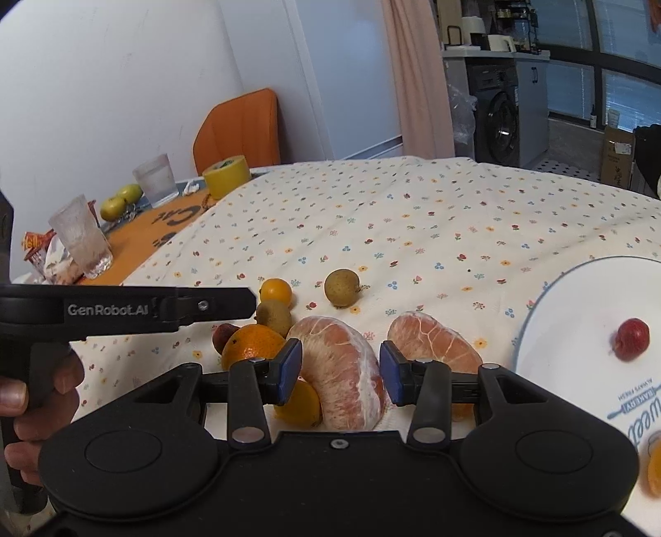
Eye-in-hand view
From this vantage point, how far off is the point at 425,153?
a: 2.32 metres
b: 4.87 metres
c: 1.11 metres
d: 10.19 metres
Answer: c
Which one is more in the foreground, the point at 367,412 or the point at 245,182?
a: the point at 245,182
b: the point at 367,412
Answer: b
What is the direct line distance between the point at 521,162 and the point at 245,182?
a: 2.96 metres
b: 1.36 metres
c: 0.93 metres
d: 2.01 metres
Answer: d
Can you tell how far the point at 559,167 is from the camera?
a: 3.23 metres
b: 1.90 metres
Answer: b
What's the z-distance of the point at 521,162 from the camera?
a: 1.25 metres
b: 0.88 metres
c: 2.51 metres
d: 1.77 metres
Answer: d
